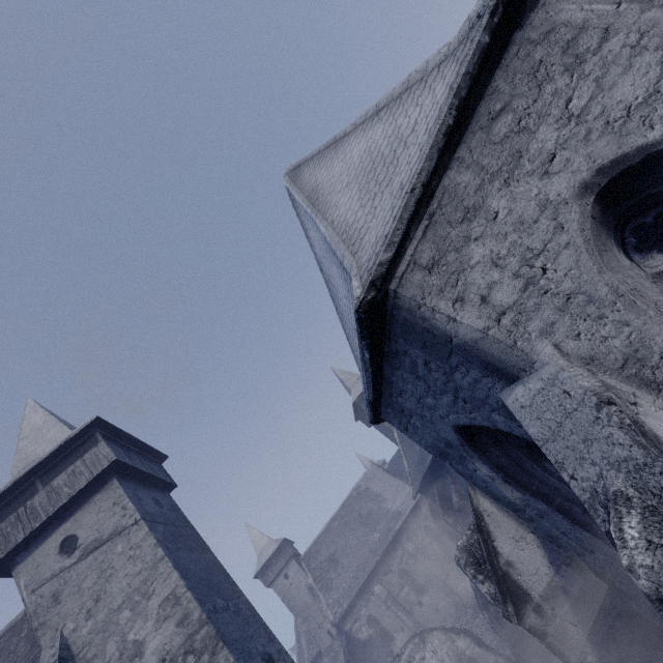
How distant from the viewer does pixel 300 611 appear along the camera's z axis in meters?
30.7

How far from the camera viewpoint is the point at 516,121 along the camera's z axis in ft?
8.49

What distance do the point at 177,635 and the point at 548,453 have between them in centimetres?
946

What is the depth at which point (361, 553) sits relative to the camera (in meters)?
31.3

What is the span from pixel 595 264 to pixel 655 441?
1.17m

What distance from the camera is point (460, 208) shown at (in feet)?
9.12

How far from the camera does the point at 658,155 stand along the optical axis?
2.21 metres

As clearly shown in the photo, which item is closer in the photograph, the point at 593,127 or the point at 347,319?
the point at 593,127

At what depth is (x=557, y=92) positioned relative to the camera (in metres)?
2.46

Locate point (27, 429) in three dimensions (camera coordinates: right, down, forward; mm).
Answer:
(-11193, 3604, 12203)

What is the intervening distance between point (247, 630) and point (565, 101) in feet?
40.0

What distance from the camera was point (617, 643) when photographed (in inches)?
143

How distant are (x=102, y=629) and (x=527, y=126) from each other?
40.2ft

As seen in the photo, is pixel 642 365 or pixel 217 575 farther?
pixel 217 575

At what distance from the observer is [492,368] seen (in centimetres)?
284

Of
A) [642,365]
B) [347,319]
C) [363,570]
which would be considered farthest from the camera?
[363,570]

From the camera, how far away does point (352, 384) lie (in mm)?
31656

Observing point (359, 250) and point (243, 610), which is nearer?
point (359, 250)

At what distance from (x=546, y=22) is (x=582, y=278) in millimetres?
2010

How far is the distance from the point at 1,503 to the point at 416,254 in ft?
43.4

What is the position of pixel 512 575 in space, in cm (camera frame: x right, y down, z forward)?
(225, 303, 412)

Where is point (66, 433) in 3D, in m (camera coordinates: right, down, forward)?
(-9.14, 3.52, 11.45)

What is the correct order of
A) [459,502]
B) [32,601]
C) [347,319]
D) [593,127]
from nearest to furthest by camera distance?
[593,127], [347,319], [32,601], [459,502]
